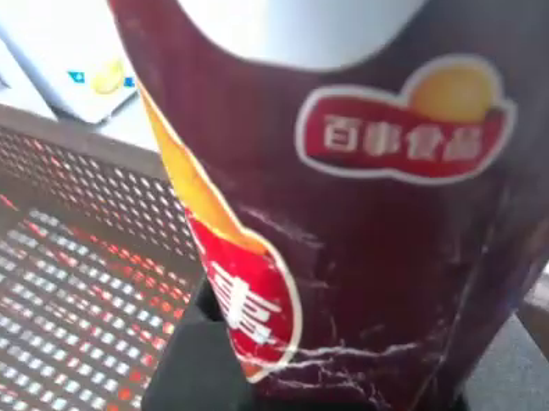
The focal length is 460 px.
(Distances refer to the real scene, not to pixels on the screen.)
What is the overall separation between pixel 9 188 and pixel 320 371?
37.4cm

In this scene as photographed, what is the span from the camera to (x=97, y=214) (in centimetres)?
32.4

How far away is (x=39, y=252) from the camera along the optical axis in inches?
13.71

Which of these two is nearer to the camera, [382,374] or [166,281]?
[382,374]

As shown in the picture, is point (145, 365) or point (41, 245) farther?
point (41, 245)

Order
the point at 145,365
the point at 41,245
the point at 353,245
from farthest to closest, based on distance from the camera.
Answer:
1. the point at 41,245
2. the point at 145,365
3. the point at 353,245

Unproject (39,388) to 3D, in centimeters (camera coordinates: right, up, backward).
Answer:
(-14.3, -11.2, -28.5)

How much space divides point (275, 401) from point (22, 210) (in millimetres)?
366

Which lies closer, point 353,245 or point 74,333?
point 353,245

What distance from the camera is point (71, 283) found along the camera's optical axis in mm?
327

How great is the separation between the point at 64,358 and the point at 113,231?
8.8 cm

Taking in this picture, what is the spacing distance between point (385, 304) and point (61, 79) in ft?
4.439

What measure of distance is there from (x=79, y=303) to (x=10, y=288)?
0.193 ft

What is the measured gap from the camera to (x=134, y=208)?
0.294m

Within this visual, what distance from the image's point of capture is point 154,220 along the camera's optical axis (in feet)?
0.953

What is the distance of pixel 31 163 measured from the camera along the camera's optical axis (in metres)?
0.326

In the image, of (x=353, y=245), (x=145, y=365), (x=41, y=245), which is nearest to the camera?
(x=353, y=245)

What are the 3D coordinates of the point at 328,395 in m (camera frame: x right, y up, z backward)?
(0.008, -0.027, -0.066)

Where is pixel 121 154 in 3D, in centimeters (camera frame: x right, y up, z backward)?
(-8.9, 3.0, -27.6)

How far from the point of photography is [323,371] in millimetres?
63

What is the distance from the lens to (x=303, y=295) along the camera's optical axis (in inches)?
2.08

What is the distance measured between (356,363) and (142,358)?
0.828 feet

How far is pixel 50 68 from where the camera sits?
3.968ft
